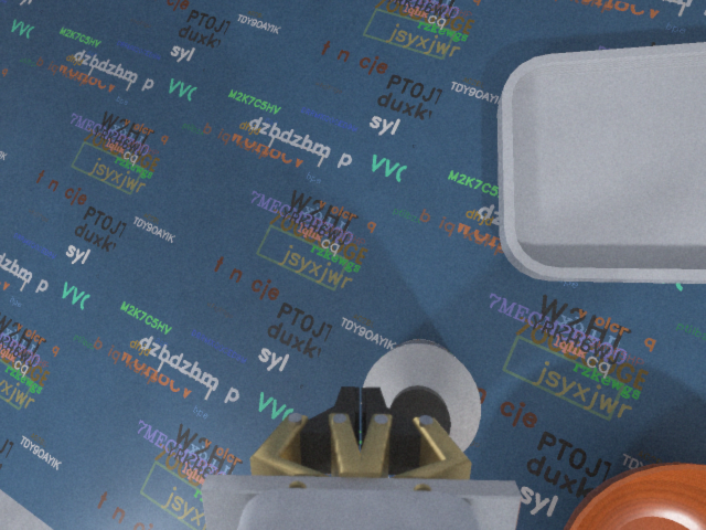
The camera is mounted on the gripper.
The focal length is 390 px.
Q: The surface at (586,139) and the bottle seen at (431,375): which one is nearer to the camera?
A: The bottle seen at (431,375)
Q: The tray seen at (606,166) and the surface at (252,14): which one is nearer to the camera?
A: The tray seen at (606,166)
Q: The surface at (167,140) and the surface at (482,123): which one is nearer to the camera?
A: The surface at (482,123)
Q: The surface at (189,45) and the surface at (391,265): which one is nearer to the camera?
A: The surface at (391,265)
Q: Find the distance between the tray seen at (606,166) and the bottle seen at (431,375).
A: About 24.5 centimetres
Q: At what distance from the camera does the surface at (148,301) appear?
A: About 38.1 centimetres
